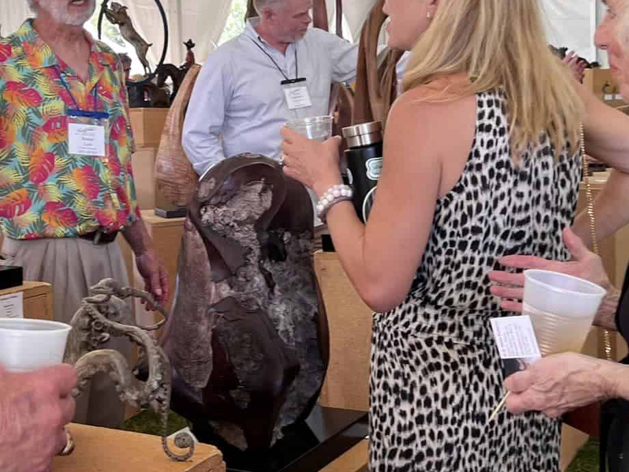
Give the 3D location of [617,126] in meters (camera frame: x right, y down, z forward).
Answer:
(0.56, -0.21, 1.86)

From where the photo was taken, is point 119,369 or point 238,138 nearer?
point 119,369

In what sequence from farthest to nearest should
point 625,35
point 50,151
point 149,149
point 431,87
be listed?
point 149,149 → point 50,151 → point 431,87 → point 625,35

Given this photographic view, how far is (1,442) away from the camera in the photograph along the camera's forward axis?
0.79 meters

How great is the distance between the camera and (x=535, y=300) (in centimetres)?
130

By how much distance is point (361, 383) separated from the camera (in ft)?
9.92

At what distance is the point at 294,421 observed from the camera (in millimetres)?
1862

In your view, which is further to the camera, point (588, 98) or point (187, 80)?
point (187, 80)

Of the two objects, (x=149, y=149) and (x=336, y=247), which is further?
(x=149, y=149)

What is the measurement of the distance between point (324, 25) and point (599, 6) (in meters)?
10.9

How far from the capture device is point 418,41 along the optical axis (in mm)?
1636

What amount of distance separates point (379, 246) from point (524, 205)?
10.0 inches

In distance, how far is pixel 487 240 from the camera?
62.6 inches

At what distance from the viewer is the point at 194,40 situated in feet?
34.7

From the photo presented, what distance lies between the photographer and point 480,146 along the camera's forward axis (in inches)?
60.7

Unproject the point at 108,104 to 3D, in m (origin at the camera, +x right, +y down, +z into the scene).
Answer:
(-0.58, -0.38, 2.67)

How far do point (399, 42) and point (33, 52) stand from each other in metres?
1.22

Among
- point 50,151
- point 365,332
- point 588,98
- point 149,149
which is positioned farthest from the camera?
point 149,149

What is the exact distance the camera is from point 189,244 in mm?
1759

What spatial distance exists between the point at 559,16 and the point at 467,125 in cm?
1389

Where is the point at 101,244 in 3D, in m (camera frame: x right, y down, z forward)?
(-0.60, 0.03, 2.68)

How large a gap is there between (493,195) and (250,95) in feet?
7.69

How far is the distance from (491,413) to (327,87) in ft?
8.62
